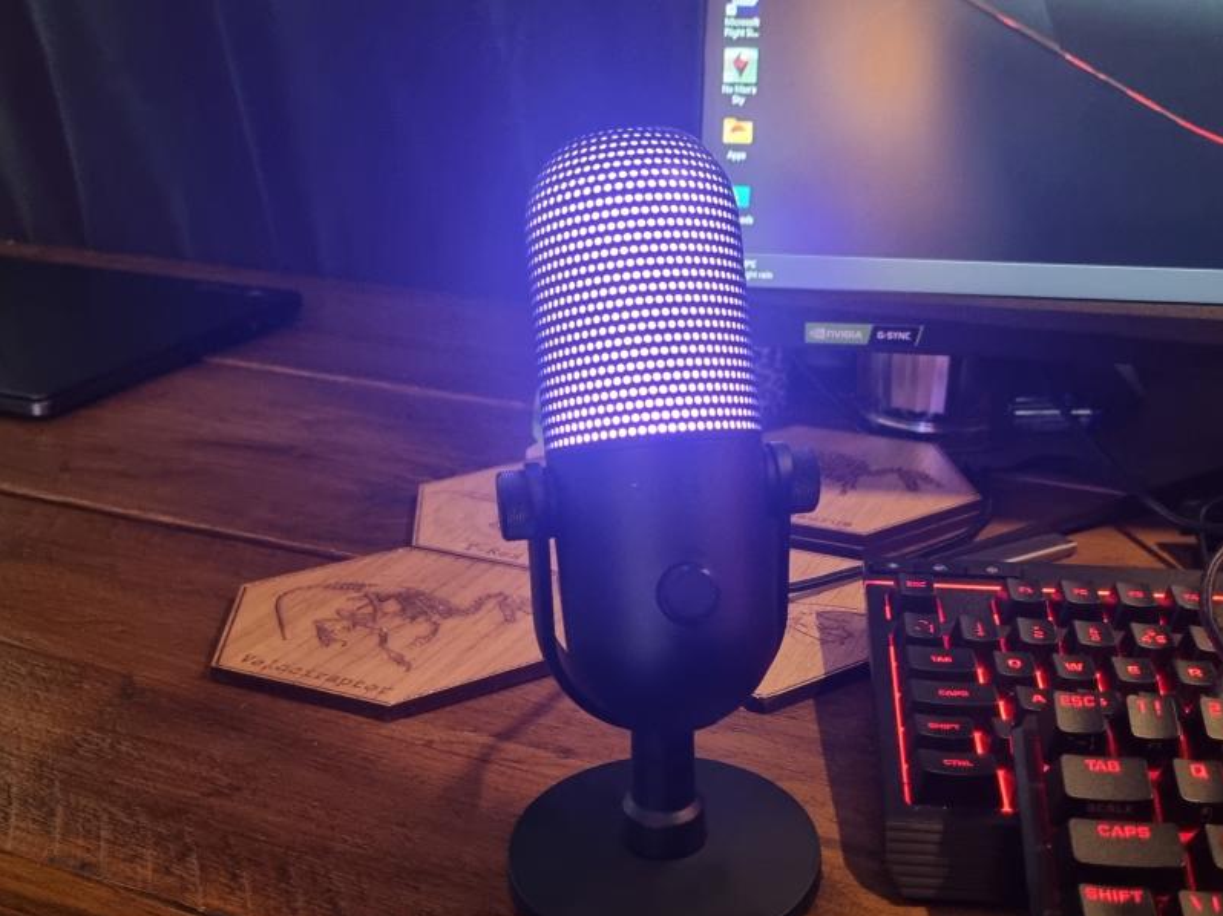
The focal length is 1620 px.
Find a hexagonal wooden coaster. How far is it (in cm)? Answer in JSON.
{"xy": [385, 631], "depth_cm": 55.7}
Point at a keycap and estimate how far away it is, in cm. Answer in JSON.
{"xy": [1125, 852], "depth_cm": 40.8}
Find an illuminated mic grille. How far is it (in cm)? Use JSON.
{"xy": [638, 293], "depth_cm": 39.6}
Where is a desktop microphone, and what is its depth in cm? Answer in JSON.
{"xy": [653, 564], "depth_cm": 40.1}
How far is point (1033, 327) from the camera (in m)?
0.62
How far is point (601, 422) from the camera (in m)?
0.40
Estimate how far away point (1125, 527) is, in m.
0.65
